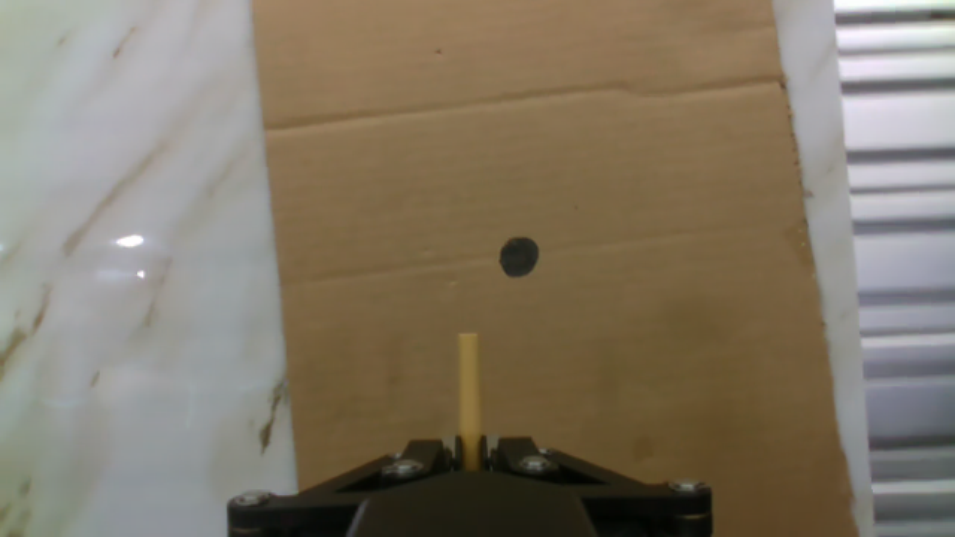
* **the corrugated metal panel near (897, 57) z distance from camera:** 37.8 centimetres
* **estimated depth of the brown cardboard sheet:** 36.9 centimetres
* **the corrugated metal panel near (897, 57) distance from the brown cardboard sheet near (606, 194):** 18.2 centimetres
